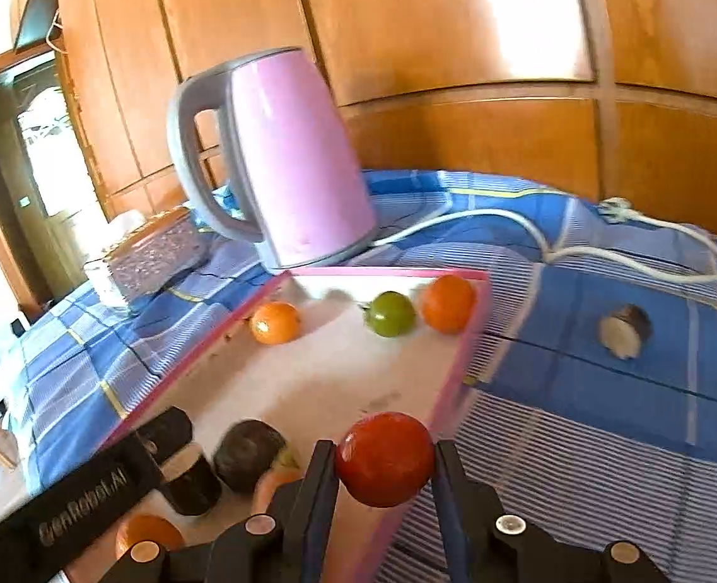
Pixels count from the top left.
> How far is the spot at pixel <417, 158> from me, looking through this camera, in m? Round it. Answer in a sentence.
The spot at pixel <417, 158> lies at roughly 0.52 meters from the camera.
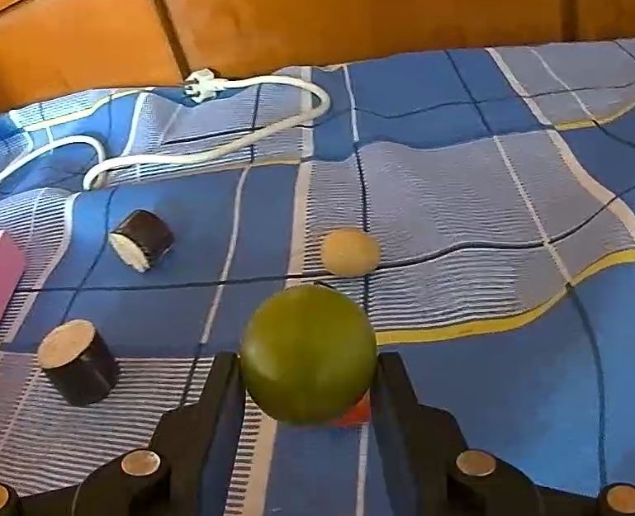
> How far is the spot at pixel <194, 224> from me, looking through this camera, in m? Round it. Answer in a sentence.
The spot at pixel <194, 224> lies at roughly 0.31 meters from the camera.
